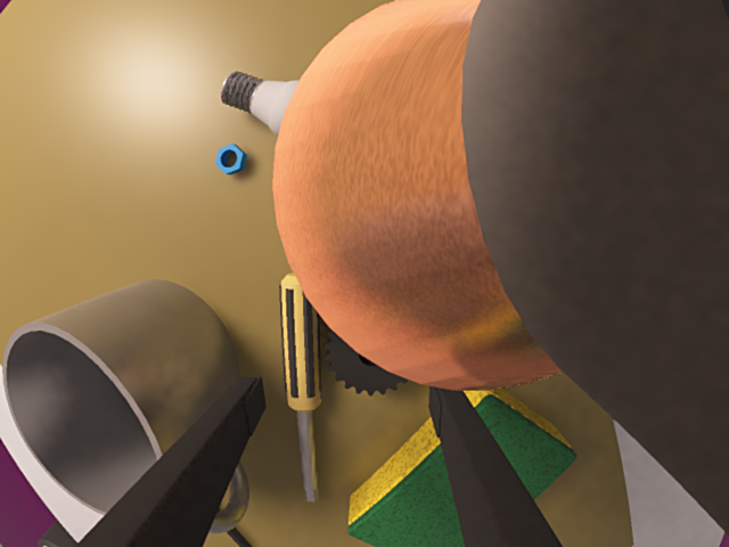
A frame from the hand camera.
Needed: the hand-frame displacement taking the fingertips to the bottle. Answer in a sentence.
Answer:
Head 1.3 centimeters to the right, 6.2 centimeters up and 10.3 centimeters back.
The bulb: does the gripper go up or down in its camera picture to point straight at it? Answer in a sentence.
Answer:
Shift up, then it points at the bulb.
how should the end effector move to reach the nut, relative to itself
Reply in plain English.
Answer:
6.1 centimeters to the left, 8.8 centimeters up and 5.6 centimeters forward from the fingertips.
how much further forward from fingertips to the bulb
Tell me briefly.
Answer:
3.7 centimeters.
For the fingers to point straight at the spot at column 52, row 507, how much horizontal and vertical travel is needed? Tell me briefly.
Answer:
Roughly 30.7 centimeters to the left and 20.9 centimeters down.
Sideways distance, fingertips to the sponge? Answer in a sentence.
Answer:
My estimate is 3.4 centimeters to the right.
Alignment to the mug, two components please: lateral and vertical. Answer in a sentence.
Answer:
The offset is 7.0 centimeters to the left and 0.9 centimeters up.
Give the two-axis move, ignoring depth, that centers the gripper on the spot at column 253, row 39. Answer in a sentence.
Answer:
Move 5.0 centimeters to the left and 15.0 centimeters up.
